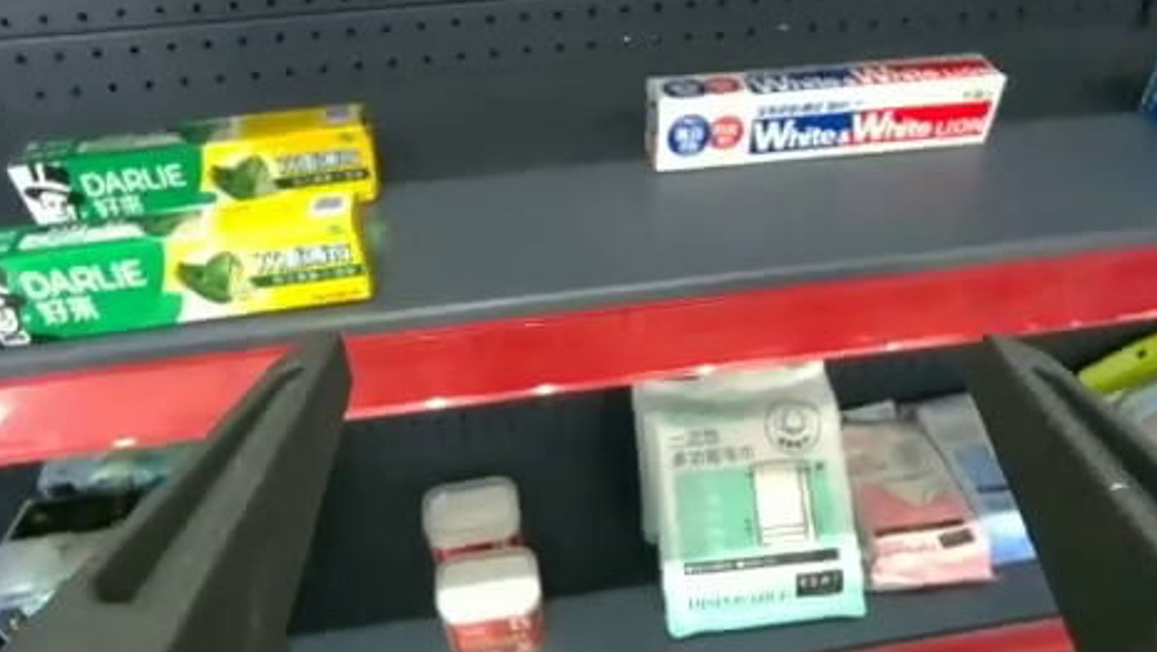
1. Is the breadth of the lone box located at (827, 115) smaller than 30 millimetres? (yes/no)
No.
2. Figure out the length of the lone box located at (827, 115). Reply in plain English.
It comes to about 210 millimetres.
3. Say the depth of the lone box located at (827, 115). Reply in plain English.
The depth is 476 millimetres.
